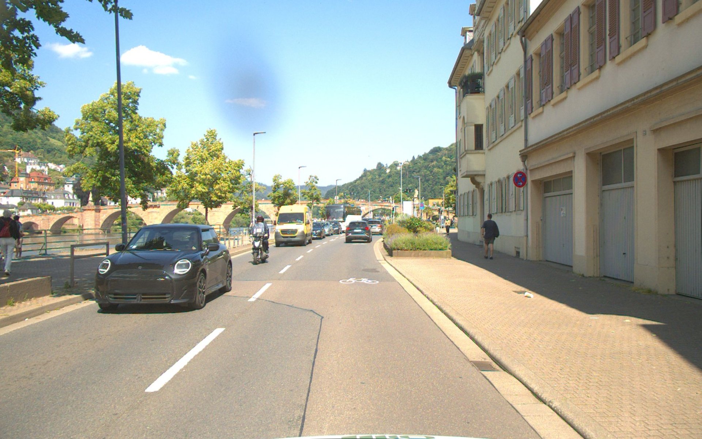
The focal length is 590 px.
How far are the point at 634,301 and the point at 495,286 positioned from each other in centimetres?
345

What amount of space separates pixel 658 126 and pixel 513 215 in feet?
41.4

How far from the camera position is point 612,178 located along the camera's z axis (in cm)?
1497

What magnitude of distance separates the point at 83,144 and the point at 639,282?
2817cm

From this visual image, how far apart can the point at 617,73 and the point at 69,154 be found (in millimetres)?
26804

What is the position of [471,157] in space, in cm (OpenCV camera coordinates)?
(613, -296, 3157)

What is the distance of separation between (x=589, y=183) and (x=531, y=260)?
5764 mm

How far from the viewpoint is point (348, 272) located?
1738cm

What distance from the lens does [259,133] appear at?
131 feet

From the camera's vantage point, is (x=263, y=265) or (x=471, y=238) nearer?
(x=263, y=265)

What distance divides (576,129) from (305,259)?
11624 millimetres

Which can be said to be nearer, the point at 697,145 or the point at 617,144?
the point at 697,145

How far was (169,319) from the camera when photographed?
906 centimetres

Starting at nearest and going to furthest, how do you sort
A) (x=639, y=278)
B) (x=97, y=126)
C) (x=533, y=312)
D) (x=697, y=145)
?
(x=533, y=312), (x=697, y=145), (x=639, y=278), (x=97, y=126)

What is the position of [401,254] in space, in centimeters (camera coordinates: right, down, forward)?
(183, 150, 2432)

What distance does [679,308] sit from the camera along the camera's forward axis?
992 cm

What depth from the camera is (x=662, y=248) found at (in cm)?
1176

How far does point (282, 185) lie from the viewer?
2681 inches

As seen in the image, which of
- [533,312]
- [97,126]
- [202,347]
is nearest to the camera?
[202,347]

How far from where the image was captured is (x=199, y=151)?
4297 centimetres

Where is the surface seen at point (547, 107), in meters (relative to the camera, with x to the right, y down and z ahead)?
(6.20, -3.34, 19.15)

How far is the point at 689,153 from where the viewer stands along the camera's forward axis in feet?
37.0

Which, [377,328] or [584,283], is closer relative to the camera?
[377,328]
